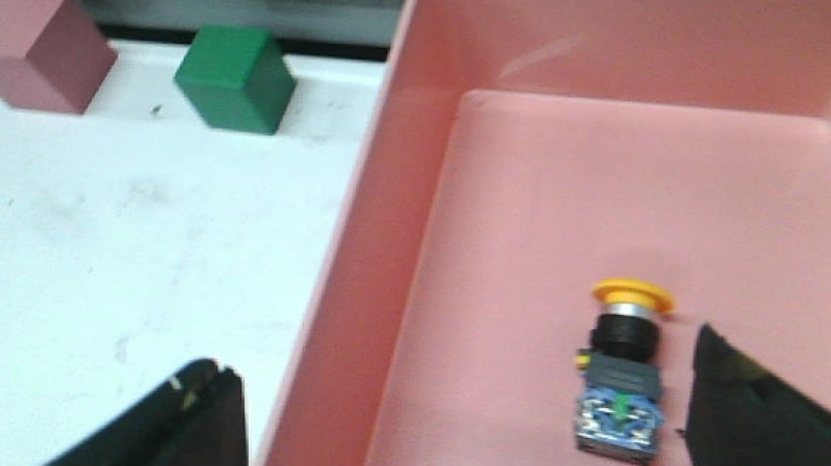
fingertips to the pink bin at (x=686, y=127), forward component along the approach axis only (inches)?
11.9 in ahead.

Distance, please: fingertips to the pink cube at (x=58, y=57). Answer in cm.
The gap is 43.8 cm.

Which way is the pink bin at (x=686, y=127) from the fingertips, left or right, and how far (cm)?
13.4 cm to the right, approximately.

